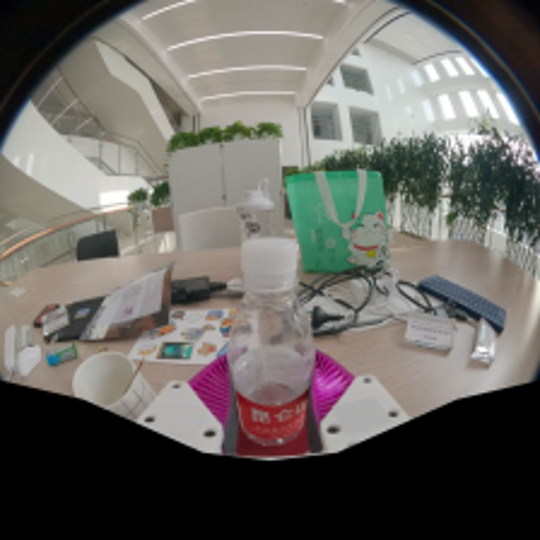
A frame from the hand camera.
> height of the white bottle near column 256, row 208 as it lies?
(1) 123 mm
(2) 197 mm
2
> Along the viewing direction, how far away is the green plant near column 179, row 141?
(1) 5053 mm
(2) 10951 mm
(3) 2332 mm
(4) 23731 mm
3
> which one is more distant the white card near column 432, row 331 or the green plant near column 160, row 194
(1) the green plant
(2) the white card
1
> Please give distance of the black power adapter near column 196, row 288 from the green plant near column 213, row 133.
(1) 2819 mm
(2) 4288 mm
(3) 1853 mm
1
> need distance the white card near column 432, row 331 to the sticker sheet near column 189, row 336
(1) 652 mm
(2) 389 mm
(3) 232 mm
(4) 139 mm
2
